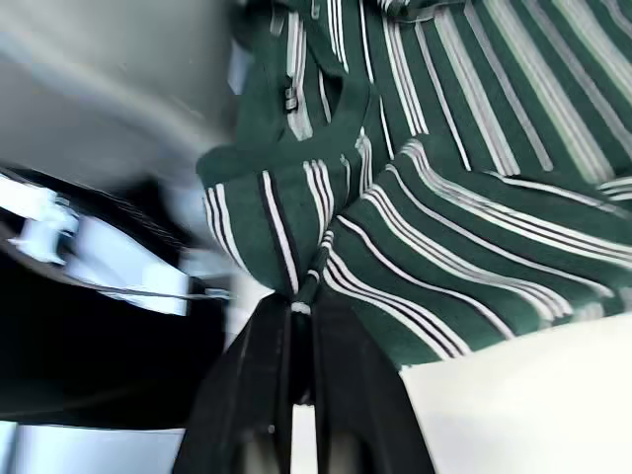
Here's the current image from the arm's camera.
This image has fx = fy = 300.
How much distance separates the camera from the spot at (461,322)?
104 mm.
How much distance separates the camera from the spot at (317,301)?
86 mm.
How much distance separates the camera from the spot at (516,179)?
149 mm.
